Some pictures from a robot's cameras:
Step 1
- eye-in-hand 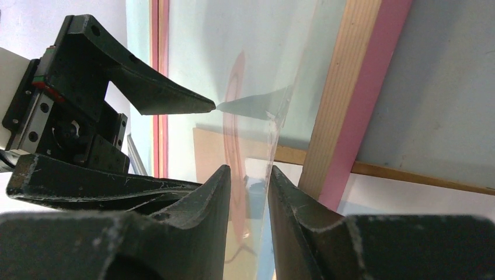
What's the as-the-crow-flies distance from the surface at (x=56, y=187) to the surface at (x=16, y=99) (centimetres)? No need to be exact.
6
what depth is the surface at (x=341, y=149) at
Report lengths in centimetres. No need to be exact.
11
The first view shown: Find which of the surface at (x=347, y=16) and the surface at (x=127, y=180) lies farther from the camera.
surface at (x=127, y=180)
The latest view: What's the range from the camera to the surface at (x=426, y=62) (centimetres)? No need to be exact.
10
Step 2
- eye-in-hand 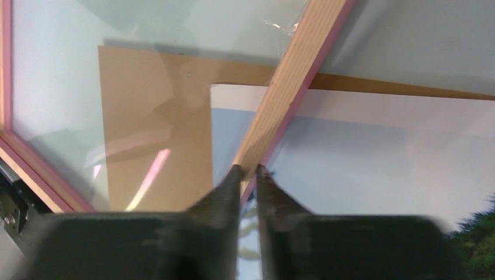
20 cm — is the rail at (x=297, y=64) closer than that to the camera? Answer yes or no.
yes
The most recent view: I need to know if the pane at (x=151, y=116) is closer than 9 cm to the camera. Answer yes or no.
no
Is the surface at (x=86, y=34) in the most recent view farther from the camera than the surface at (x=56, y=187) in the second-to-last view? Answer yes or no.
yes
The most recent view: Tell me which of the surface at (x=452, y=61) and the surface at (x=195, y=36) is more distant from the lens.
surface at (x=195, y=36)
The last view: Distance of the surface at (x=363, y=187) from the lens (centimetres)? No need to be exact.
14
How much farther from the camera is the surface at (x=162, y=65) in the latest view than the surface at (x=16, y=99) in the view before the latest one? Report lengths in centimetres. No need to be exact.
4
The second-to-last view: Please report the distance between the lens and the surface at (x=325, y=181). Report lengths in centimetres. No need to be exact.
12
